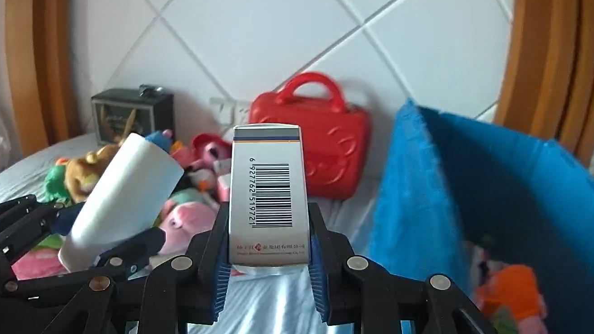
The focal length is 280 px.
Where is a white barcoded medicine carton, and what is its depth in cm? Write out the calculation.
Location: (266, 190)
Endpoints: (229, 195), (306, 194)
Apparent size = √((306 − 229)² + (195 − 194)²) = 77 px
Physical size ≈ 3.2 cm
Depth = focal length × physical size ÷ apparent size = 280 × 3.2 ÷ 77 = 11.6 cm
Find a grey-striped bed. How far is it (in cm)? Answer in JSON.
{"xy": [265, 326], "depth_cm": 34.5}
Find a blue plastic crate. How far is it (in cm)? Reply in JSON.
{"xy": [500, 190], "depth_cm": 46.2}
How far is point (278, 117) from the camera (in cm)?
62.6
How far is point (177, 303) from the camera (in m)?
0.06
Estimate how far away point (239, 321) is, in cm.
35.1
